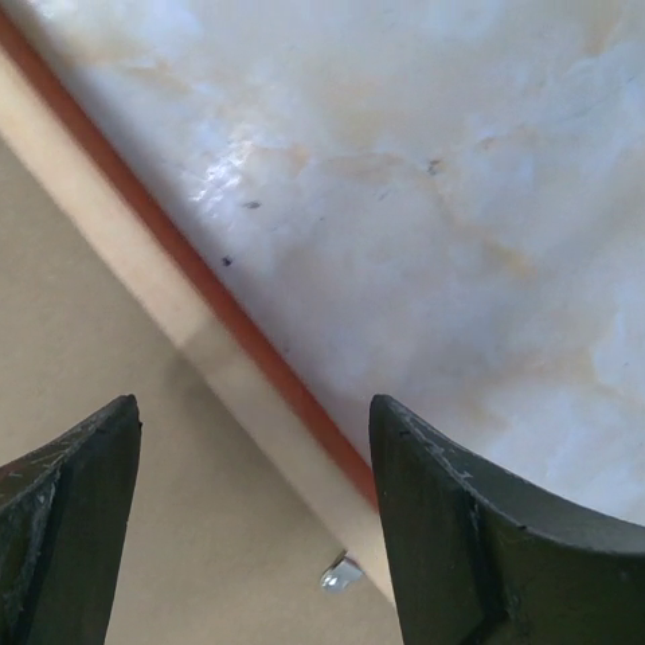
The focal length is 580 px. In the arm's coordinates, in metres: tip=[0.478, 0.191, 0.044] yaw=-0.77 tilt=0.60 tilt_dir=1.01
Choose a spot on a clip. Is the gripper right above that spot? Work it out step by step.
Clip: pixel (341, 574)
Spot straight below the gripper: (256, 400)
Gap right in the image ≈ 0.024 m
Gap up in the image ≈ -0.063 m
Image right, in the arm's axes = (cos(yaw), sin(yaw)) = (cos(-0.77), sin(-0.77)) = (0.718, -0.696)
Image up, in the arm's axes = (-sin(yaw), cos(yaw)) = (0.696, 0.718)
Move = gap right * image right + gap up * image up = 0.024 * (0.718, -0.696) + (-0.063) * (0.696, 0.718) = (-0.027, -0.062) m
Goal = tip + move = (0.478, 0.191) + (-0.027, -0.062) = (0.451, 0.129) m
Distance to move = sqrt((-0.027)^2 + (-0.062)^2) = 0.068 m
Lined up (within 0.02 m)? 0.068 >= 0.02, so no
